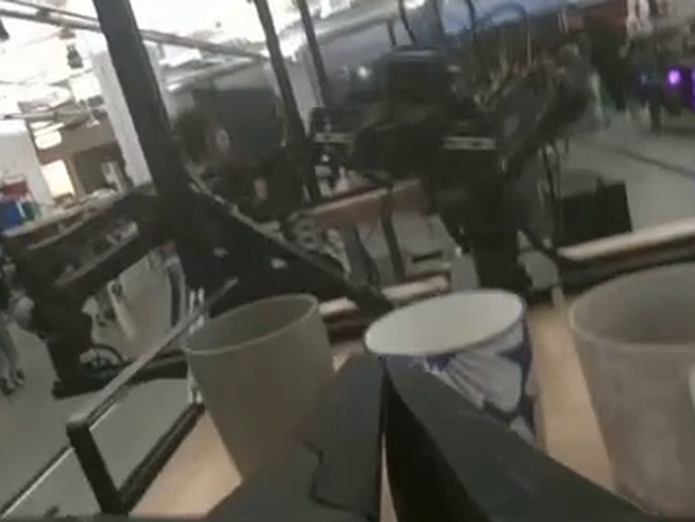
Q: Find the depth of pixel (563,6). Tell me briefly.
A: From the viewpoint of this photo, pixel (563,6) is 482.2 centimetres away.
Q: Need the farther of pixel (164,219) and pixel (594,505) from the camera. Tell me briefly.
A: Of pixel (164,219) and pixel (594,505), the more remote from the camera is pixel (164,219).
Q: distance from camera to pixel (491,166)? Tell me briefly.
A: From the viewpoint of this photo, pixel (491,166) is 60.6 centimetres away.
